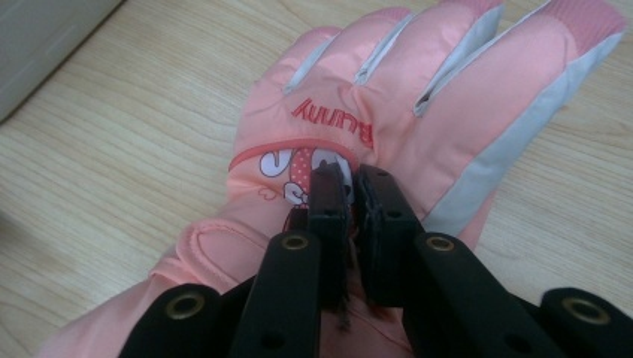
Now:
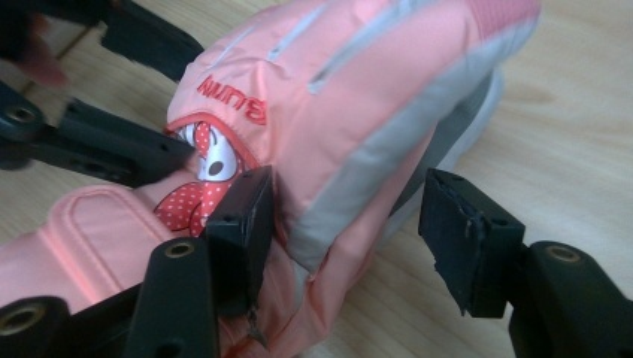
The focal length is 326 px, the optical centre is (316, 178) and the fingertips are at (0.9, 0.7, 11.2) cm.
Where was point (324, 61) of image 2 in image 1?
[426, 84]
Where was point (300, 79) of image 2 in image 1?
[404, 102]
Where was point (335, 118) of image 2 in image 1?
[446, 136]
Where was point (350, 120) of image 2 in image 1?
[462, 136]
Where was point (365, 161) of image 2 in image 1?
[481, 172]
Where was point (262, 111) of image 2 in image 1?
[368, 133]
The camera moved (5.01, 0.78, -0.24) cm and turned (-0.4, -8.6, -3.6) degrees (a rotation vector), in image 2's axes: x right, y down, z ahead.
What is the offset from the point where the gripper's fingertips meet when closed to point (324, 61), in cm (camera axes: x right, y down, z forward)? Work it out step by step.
Match in image 1: (426, 84)
Lens distortion: small
Without the rotation = (426, 84) rotated by (0.4, 8.6, 3.6) degrees = (491, 84)
Shift in x = 491 − 324 = 167 px
Pixels from centre = 491 − 316 = 175 px
Depth = (focal length × move right − pixels from centre × move ahead) ÷ shift = (326 × 5.01 − 175 × (-0.24)) ÷ 167 = (1633.26 − (-42)) ÷ 167 = 1675.26 ÷ 167 = 10.0 cm
Right of the camera = (x − centre x) × depth ÷ focal length = (324 − 316) × 10.0 ÷ 326 = 0.2 cm
Down from the camera = (y − centre y) × depth ÷ focal length = (61 − 178) × 10.0 ÷ 326 = -3.6 cm
Offset = (right, down, depth) − fingertips = (0.2, -3.6, 10.0) − (0.9, 0.7, 11.2) = (-0.7, -4.3, -1.2) cm
Is that point where the fingertips would close? no
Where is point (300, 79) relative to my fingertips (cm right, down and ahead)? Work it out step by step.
Match in image 1: (404, 102)
Lens distortion: small
Without the rotation = (404, 102) rotated by (0.4, 8.6, 3.6) degrees = (464, 103)
Shift in x = 464 − 300 = 164 px
Pixels from centre = 464 − 316 = 148 px
Depth = (focal length × move right − pixels from centre × move ahead) ÷ shift = (326 × 5.01 − 148 × (-0.24)) ÷ 164 = (1633.26 − (-35.52)) ÷ 164 = 1668.78 ÷ 164 = 10.2 cm
Right of the camera = (x − centre x) × depth ÷ focal length = (300 − 316) × 10.2 ÷ 326 = -0.5 cm
Down from the camera = (y − centre y) × depth ÷ focal length = (79 − 178) × 10.2 ÷ 326 = -3.1 cm
Offset = (right, down, depth) − fingertips = (-0.5, -3.1, 10.2) − (0.9, 0.7, 11.2) = (-1.4, -3.8, -1.0) cm
Is that point where the fingertips would close? no
